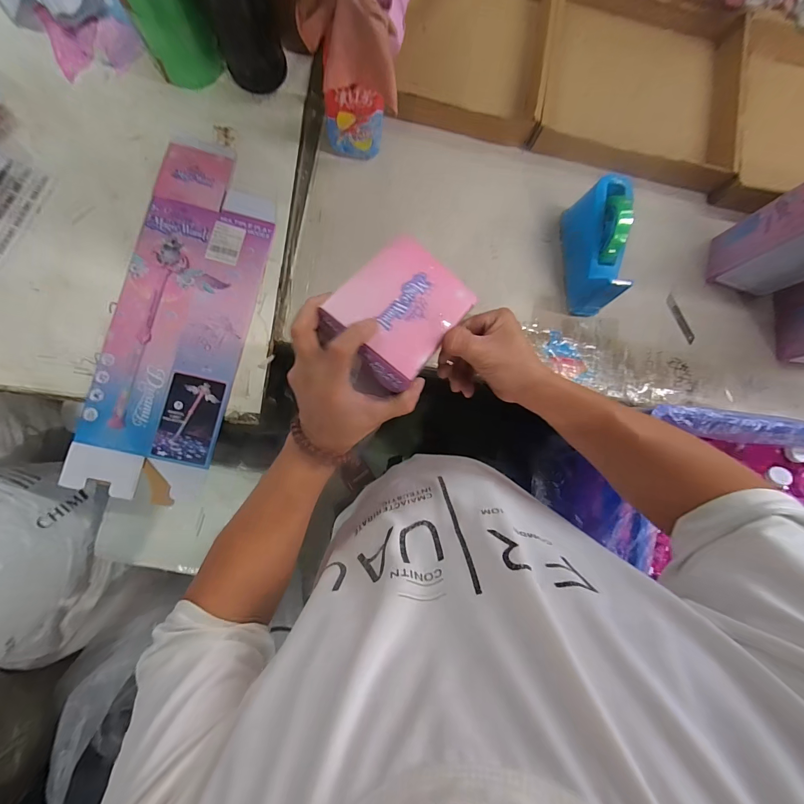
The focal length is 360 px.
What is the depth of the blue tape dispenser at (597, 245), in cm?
60.0
